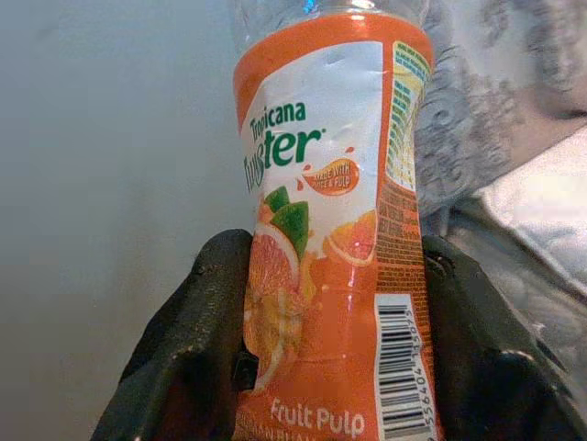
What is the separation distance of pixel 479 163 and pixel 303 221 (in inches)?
21.95

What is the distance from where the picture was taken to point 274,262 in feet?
0.244

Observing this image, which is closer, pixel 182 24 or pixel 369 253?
pixel 369 253

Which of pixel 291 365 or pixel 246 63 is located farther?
pixel 246 63

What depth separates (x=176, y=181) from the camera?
54.2cm

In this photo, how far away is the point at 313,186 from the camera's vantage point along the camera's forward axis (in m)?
0.074

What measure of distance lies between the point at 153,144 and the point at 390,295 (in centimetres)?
49.9

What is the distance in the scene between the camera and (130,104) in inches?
18.64

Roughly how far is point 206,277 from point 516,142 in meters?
0.655

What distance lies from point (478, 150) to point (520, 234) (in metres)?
0.134

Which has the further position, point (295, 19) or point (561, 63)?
point (561, 63)

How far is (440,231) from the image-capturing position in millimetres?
582

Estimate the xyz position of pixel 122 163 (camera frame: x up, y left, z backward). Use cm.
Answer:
(7.7, 23.5, -49.9)

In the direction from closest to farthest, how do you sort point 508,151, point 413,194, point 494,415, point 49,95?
point 494,415
point 413,194
point 49,95
point 508,151

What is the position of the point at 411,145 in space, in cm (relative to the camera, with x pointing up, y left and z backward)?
(1.7, -2.5, -8.4)

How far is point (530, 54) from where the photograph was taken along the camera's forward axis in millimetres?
576

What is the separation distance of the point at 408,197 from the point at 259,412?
0.052 metres

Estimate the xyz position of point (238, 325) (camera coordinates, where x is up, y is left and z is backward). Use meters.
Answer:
(-0.021, 0.012, -0.075)

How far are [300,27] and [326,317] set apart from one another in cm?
6.0

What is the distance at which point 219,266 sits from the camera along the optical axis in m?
0.079

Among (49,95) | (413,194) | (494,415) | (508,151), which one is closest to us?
(494,415)

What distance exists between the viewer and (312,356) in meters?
0.066

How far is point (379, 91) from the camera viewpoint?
7.7 centimetres
